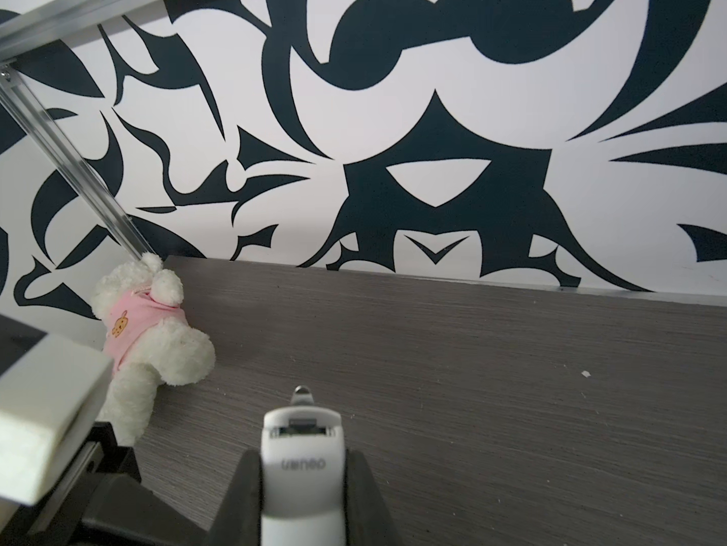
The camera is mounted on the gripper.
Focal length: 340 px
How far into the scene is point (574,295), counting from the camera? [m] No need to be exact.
0.48 meters.
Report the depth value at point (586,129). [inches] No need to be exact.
14 inches.
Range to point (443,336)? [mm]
474 millimeters.
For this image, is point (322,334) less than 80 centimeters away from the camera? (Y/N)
Y.
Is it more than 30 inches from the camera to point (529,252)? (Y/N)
N.
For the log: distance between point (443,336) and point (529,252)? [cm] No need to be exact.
15 centimeters.
